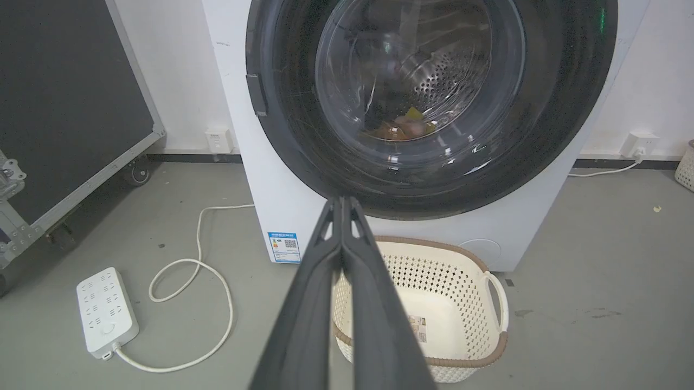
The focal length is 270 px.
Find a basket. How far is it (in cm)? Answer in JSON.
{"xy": [442, 277], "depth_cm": 60.0}
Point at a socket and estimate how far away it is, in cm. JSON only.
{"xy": [640, 138], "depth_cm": 93.8}
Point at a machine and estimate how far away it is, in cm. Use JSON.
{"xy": [415, 104], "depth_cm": 45.6}
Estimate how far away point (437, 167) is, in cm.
46.6
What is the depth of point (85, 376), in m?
0.509
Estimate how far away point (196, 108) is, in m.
1.064
